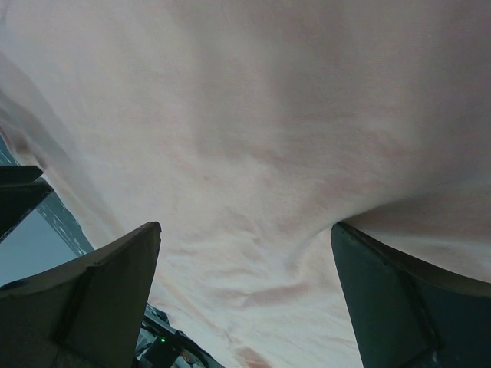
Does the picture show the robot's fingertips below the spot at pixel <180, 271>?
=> No.
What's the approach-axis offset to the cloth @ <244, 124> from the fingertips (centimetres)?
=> 3.4 cm from the fingertips.
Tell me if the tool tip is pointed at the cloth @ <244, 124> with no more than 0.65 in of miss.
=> No.
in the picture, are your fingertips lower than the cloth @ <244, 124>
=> Yes.
